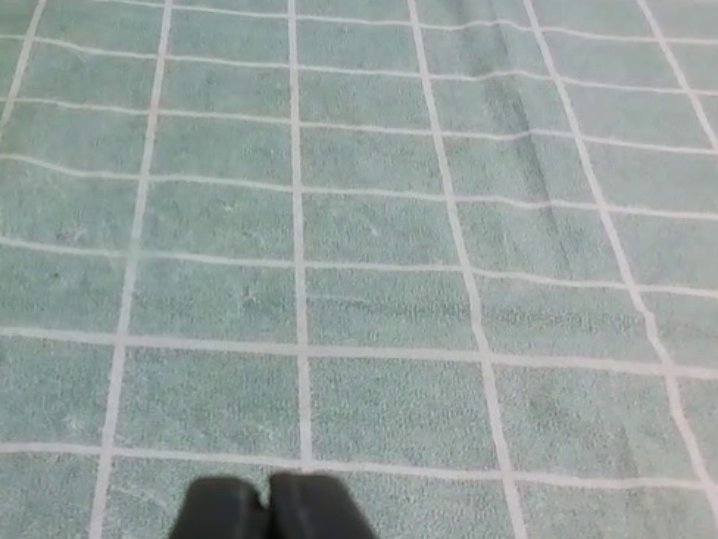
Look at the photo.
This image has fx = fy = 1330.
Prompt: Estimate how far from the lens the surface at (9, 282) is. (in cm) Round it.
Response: 36 centimetres

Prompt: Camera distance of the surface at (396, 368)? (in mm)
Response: 353 millimetres

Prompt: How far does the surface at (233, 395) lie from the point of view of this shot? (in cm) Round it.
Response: 34 centimetres

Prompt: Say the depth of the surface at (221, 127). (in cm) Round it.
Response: 44 centimetres

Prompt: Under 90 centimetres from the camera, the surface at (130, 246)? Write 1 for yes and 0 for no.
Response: 1

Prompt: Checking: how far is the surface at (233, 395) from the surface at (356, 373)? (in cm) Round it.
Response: 3 centimetres

